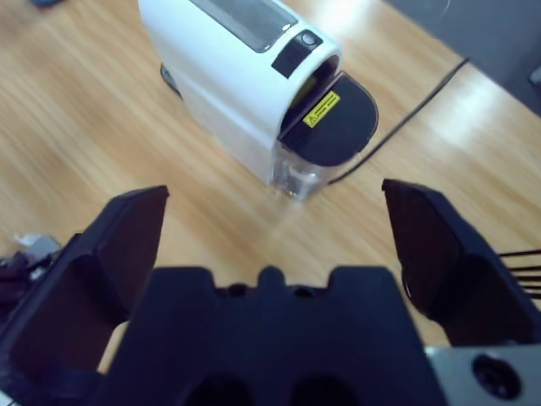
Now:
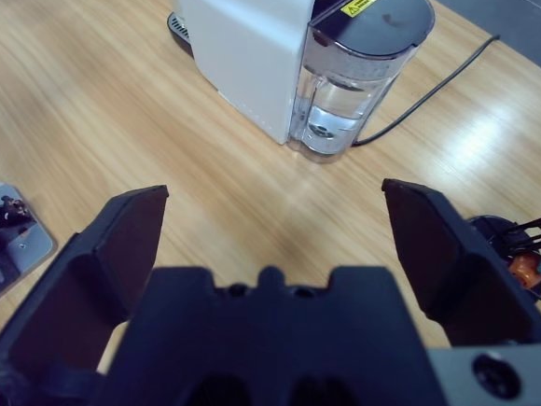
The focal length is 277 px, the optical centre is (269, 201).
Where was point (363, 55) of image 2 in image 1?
[319, 164]
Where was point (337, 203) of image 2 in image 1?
[313, 235]
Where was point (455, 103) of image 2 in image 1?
[419, 136]
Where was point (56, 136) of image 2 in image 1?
[78, 188]
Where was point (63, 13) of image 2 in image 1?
[63, 59]
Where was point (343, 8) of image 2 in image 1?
[305, 118]
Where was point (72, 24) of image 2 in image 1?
[73, 72]
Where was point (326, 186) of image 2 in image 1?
[305, 221]
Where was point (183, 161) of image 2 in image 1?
[186, 205]
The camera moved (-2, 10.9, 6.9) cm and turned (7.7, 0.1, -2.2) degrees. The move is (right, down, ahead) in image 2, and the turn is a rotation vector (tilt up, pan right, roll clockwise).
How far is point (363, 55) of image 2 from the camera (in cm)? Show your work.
In image 1: (319, 164)
Lens distortion: small
Without the rotation = (319, 164) rotated by (-7.7, -0.1, 2.2) degrees = (319, 203)
Parallax in y = 203 - 55 = 148 px
Pixels from centre = 203 - 201 = 2 px
Depth = (focal length · move down - pixels from centre · move ahead) / parallax = (277 · 10.9 - 2 · 6.9) / 148 = (3019.3 - 13.8) / 148 = 3005.5 / 148 = 20.3 cm
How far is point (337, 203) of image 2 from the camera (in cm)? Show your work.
In image 1: (313, 235)
Lens distortion: small
Without the rotation = (313, 235) rotated by (-7.7, -0.1, 2.2) degrees = (312, 275)
Parallax in y = 275 - 203 = 72 px
Pixels from centre = 275 - 201 = 74 px
Depth = (focal length · move down - pixels from centre · move ahead) / parallax = (277 · 10.9 - 74 · 6.9) / 72 = (3019.3 - 510.6) / 72 = 2508.7 / 72 = 34.8 cm
